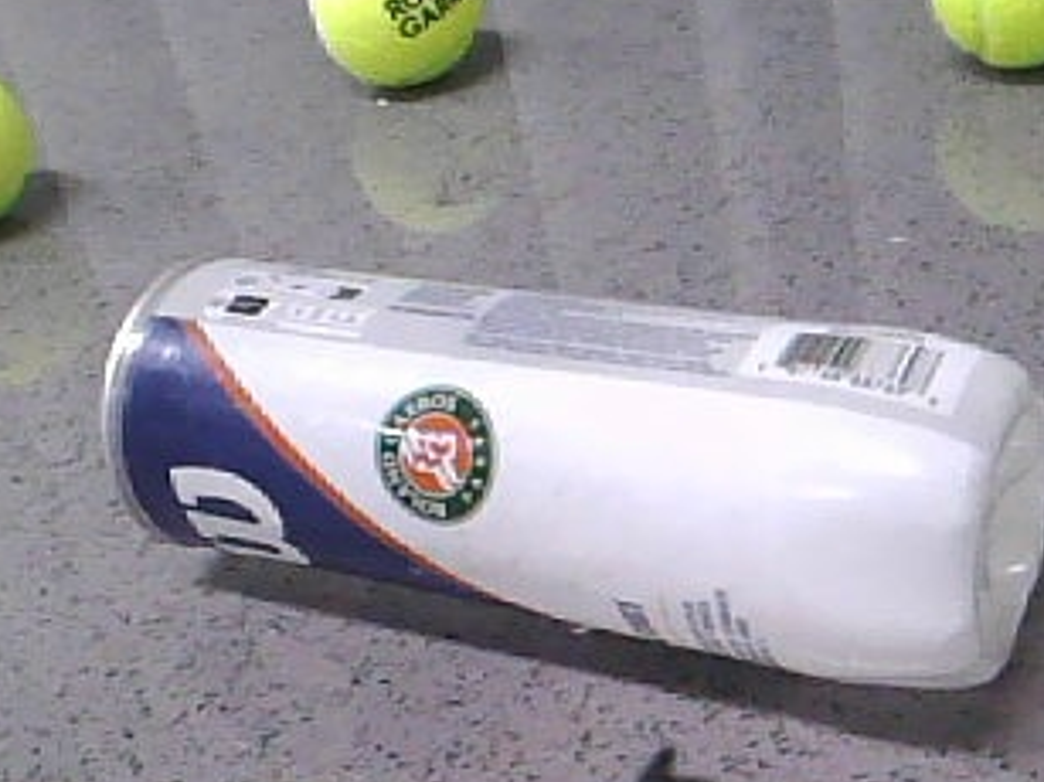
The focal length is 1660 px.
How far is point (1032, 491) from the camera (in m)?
0.33
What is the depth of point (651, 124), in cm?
60.4
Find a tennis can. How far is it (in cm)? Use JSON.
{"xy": [807, 498], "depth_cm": 30.6}
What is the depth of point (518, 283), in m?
0.52
